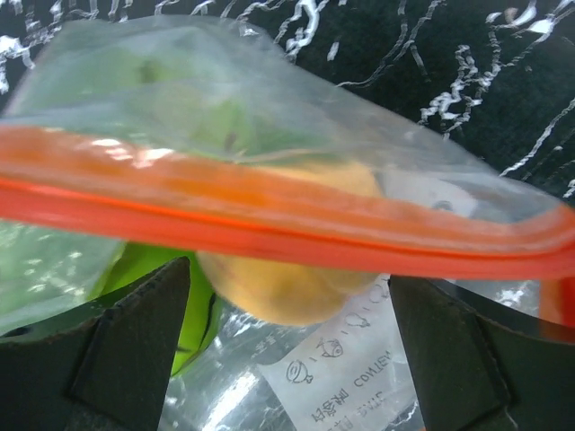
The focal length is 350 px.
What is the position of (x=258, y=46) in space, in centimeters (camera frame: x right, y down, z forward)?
(-2.1, -10.9, 22.0)

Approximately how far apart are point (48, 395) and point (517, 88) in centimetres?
23.0

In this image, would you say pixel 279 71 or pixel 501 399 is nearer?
pixel 501 399

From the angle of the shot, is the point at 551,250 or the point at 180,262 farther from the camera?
the point at 551,250

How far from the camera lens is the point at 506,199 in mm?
194

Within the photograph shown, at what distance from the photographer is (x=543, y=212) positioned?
19.1 centimetres

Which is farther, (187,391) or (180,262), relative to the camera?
(187,391)

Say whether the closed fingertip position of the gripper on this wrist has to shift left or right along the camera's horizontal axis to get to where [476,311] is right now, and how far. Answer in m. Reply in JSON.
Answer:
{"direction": "right", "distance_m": 0.048}

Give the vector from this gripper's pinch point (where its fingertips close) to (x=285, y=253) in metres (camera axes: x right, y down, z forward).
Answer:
(0.000, -0.006, -0.015)

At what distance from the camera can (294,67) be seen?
0.22 metres

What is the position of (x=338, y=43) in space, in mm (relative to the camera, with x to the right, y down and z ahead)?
(28, -104, 207)

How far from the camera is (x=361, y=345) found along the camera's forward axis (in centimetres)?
22.6

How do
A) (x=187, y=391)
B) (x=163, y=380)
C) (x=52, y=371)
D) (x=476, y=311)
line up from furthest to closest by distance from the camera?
(x=187, y=391), (x=163, y=380), (x=476, y=311), (x=52, y=371)

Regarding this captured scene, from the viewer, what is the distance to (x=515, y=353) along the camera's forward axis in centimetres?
6.5

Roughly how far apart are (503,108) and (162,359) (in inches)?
8.08

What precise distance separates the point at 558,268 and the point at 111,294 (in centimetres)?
20.9

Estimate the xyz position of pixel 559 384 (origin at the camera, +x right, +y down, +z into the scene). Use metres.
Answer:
(0.042, 0.026, 0.055)

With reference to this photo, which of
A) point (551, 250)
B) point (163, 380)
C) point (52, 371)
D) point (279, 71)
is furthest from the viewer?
point (279, 71)

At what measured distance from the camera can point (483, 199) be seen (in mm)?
196

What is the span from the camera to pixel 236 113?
209 mm

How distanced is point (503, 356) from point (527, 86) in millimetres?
174

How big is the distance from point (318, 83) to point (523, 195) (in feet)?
0.44

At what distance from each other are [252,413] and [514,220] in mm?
228

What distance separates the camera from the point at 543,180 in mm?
190

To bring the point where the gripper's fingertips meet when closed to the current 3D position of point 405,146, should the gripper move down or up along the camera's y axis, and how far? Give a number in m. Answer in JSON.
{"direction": "up", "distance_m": 0.062}

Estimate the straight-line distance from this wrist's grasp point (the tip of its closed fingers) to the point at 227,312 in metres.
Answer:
0.13

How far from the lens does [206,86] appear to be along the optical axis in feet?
0.70
